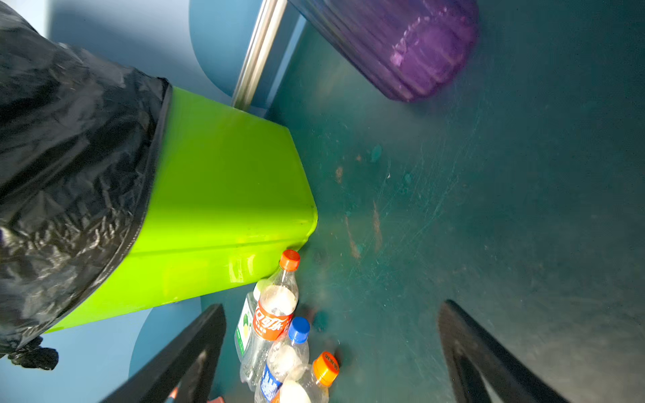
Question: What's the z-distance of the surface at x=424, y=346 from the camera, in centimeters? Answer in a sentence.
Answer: Looking through the camera, the surface at x=424, y=346 is about 21.9 cm away.

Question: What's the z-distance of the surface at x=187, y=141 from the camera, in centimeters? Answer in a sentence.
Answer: Looking through the camera, the surface at x=187, y=141 is about 28.9 cm away.

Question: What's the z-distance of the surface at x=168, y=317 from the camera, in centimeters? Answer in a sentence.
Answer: Looking through the camera, the surface at x=168, y=317 is about 81.1 cm away.

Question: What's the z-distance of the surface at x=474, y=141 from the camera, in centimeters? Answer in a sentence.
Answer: Looking through the camera, the surface at x=474, y=141 is about 20.1 cm away.

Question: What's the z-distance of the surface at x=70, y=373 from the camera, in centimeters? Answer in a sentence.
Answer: Looking through the camera, the surface at x=70, y=373 is about 64.4 cm away.

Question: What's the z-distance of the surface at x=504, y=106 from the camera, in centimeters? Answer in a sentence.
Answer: Looking through the camera, the surface at x=504, y=106 is about 18.7 cm away.

